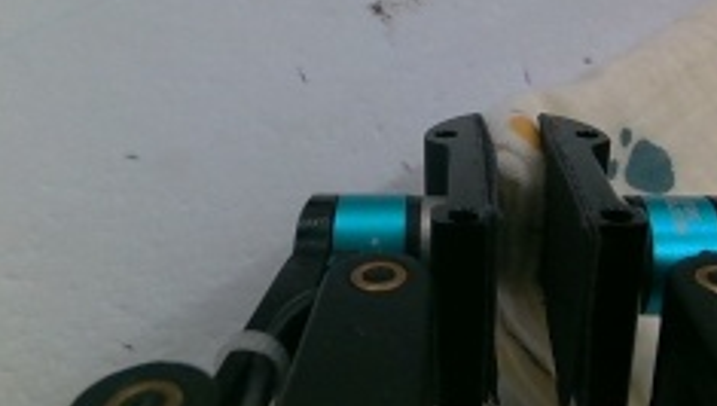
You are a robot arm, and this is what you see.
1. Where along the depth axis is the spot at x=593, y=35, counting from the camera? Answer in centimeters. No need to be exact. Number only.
16
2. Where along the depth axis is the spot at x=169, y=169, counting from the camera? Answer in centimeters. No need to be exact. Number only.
14
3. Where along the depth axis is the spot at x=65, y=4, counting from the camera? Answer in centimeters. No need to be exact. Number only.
16
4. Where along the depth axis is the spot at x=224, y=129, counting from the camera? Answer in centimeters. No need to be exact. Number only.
14
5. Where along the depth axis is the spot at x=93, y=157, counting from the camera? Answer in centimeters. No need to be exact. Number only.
14
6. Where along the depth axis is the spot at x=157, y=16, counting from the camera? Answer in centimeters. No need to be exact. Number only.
16
